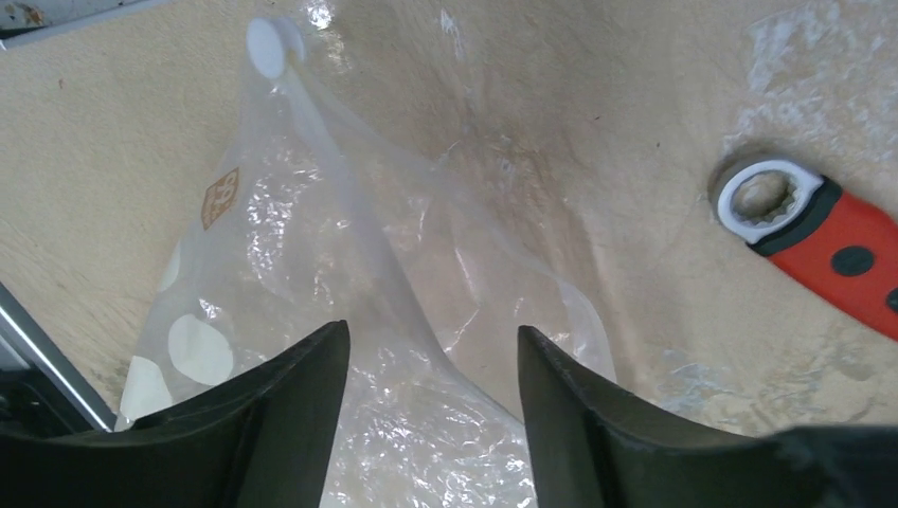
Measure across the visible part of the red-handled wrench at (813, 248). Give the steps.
Real span: about 3.5 cm
Edges: (794, 279), (848, 193)
Apparent span = sqrt((848 - 794)^2 + (279 - 193)^2) = 102 px
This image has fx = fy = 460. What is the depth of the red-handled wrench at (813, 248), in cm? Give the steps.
Distance from the camera = focal length * real span / apparent span = 460 * 3.5 / 102 = 15.8 cm
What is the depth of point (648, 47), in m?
0.151
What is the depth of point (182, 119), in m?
0.188
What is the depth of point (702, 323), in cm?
20.3
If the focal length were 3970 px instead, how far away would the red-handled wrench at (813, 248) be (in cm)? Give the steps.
Distance from the camera = focal length * real span / apparent span = 3970 * 3.5 / 102 = 136.2 cm
